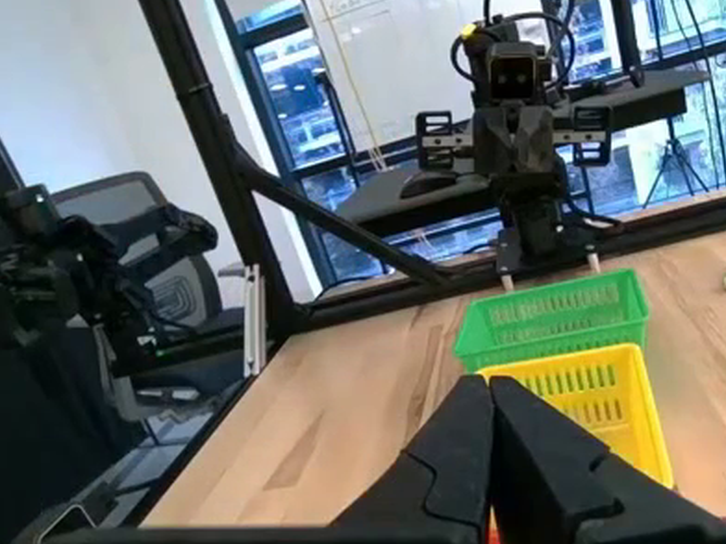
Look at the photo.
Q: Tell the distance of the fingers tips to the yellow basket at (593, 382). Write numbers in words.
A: thirteen inches
